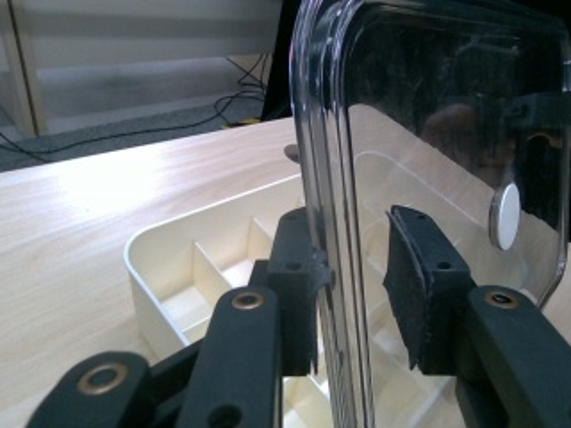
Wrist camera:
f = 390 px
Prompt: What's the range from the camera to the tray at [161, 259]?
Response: About 291mm

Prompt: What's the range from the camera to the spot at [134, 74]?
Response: About 1841mm

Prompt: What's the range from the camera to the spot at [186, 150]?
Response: About 478mm

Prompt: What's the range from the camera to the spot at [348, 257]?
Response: About 90mm

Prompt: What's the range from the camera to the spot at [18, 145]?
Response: About 1356mm

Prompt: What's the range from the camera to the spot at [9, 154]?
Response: About 1305mm

